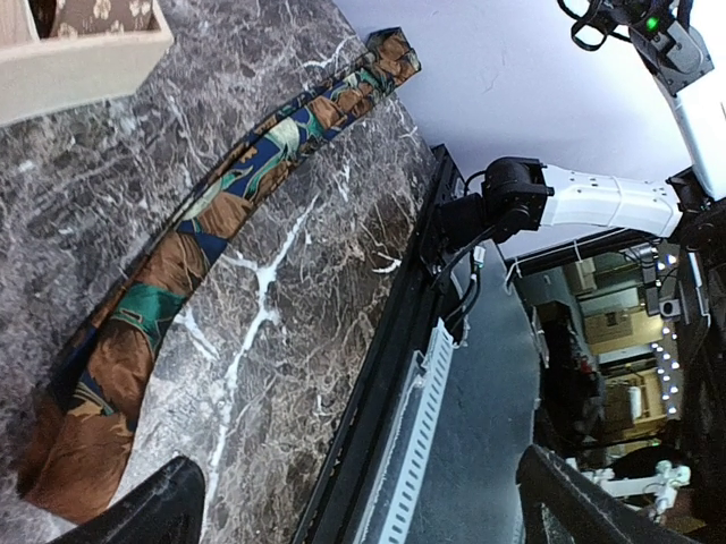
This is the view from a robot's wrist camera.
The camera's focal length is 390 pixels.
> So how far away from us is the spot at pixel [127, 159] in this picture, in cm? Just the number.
18.9
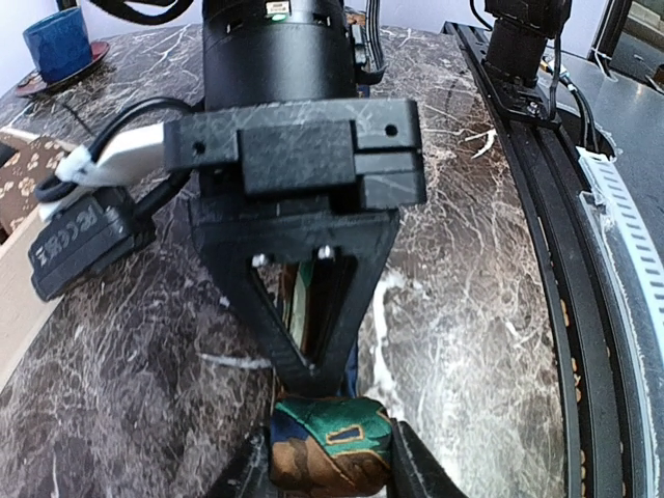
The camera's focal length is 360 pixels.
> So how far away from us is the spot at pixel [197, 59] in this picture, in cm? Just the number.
36.5
